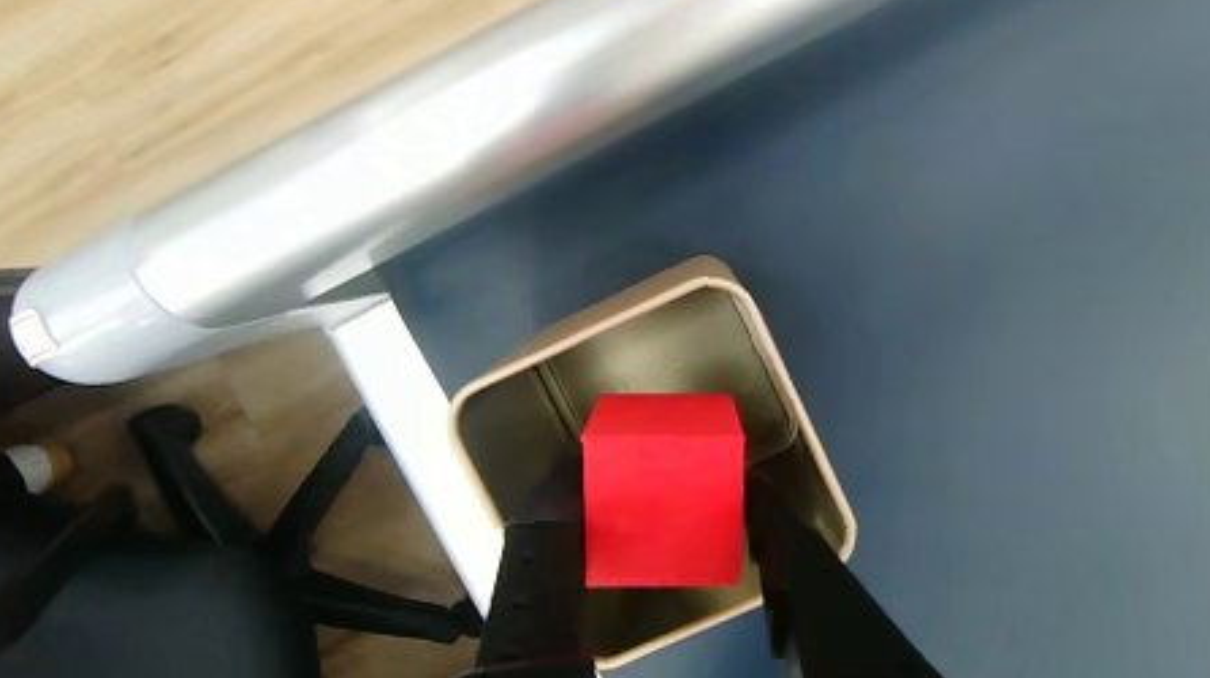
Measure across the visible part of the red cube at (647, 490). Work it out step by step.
True size ≈ 3.3 cm
Edges: (584, 490), (744, 490)
Apparent size = 744 - 584 = 160 px
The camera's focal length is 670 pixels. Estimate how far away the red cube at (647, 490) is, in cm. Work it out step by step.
Depth = focal length × true size / apparent size = 670 × 3.3 / 160 = 13.8 cm
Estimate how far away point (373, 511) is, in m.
1.02
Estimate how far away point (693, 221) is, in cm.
21.0
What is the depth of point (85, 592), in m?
0.53
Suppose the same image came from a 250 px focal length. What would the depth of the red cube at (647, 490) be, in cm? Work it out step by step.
Depth = focal length × true size / apparent size = 250 × 3.3 / 160 = 5.2 cm
